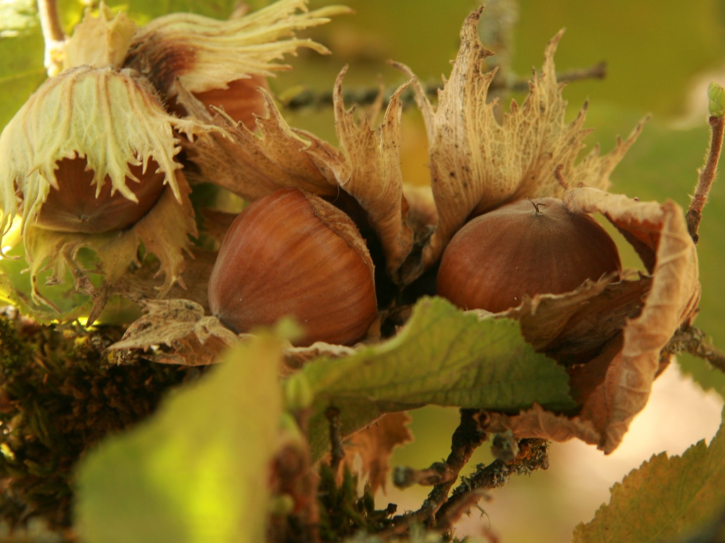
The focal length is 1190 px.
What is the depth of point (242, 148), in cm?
12.6
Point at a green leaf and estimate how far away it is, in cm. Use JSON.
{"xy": [435, 371], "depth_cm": 11.3}
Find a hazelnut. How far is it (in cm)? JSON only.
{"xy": [523, 255], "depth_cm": 11.9}
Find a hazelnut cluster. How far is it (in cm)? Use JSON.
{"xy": [336, 205], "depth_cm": 12.8}
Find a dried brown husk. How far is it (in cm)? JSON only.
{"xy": [628, 345], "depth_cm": 11.0}
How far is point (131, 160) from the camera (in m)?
0.124
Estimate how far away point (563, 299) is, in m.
0.114
